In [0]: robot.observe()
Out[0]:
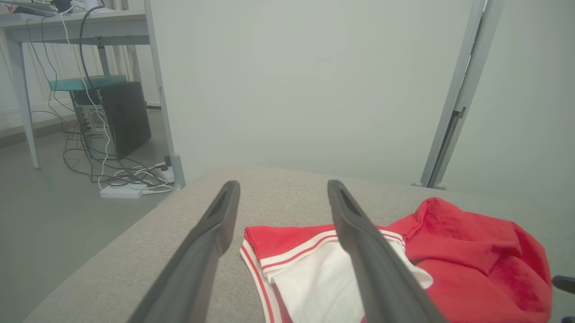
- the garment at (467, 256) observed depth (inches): 8.0
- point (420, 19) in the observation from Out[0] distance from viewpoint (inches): 22.8
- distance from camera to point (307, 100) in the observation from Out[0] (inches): 29.0
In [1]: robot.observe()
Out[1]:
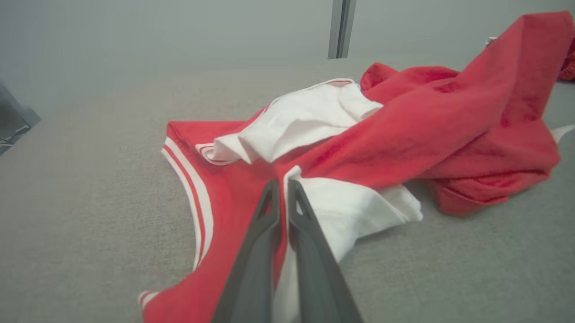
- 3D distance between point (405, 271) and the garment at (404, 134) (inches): 3.4
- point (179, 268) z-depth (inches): 5.6
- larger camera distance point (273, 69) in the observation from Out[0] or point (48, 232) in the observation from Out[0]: point (48, 232) in the observation from Out[0]
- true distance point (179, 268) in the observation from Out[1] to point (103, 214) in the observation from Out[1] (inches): 3.4
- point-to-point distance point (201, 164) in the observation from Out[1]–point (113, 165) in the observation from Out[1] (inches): 3.8
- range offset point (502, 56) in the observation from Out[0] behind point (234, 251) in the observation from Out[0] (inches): 11.7
